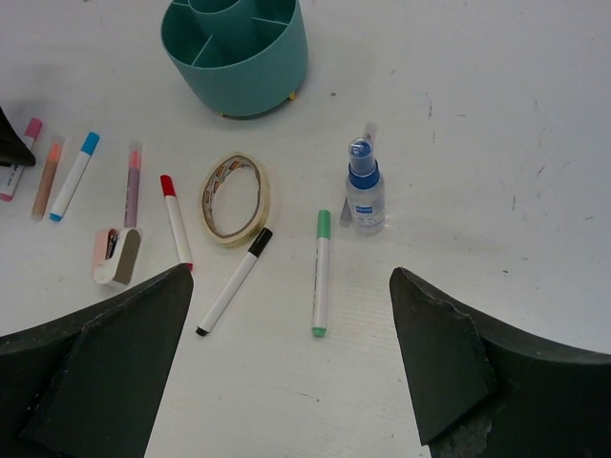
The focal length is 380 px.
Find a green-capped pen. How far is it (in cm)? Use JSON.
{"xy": [322, 272], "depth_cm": 35.6}
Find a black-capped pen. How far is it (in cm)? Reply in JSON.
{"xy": [234, 281], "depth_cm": 37.1}
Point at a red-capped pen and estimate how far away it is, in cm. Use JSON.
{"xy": [177, 219], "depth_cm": 41.0}
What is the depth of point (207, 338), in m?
0.363
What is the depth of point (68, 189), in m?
0.453
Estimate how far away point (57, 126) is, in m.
0.508
